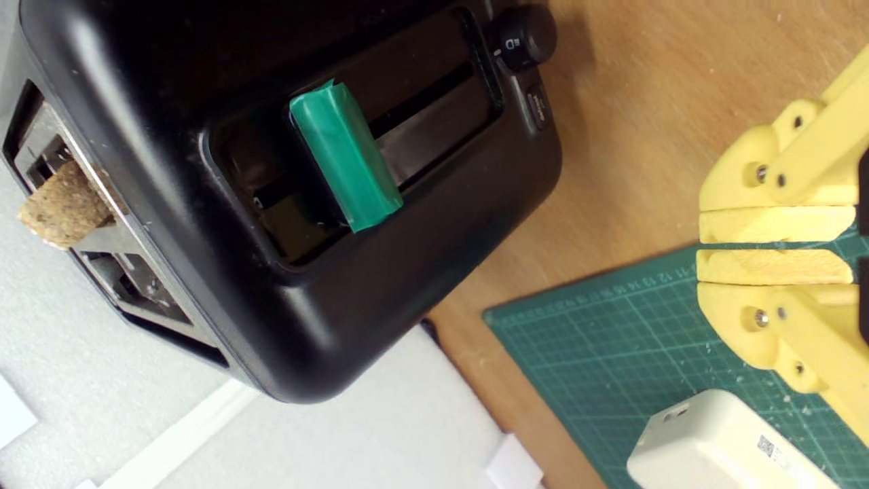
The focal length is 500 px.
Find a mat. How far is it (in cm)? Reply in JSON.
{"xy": [612, 326], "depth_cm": 47.6}
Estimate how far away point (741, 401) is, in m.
0.422
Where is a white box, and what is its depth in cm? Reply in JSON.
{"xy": [719, 444], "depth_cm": 39.9}
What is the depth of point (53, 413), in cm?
52.4
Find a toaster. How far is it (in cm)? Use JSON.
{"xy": [169, 170], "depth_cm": 19.6}
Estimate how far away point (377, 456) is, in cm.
63.2
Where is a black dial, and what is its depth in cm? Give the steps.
Location: (523, 37)
Opposite edges: (491, 49), (555, 24)
Apparent size = √((555 − 491)² + (49 − 24)²) = 69 px
Actual size ≈ 4.3 cm
Depth = focal length × actual size / apparent size = 500 × 4.3 / 69 = 31.2 cm
